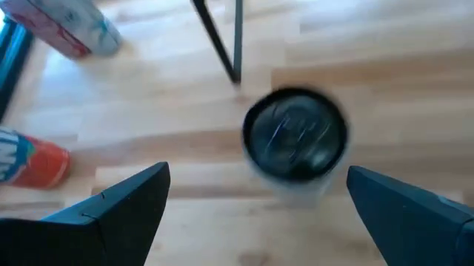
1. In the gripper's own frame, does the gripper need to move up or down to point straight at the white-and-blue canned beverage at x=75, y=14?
up
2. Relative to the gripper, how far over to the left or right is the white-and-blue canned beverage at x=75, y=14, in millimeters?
248 millimeters left
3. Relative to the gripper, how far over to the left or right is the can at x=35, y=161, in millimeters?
268 millimeters left
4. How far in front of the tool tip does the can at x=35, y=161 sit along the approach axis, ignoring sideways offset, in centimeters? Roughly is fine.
17 centimeters
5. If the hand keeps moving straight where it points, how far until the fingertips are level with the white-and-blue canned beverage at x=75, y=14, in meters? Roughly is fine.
0.28 meters
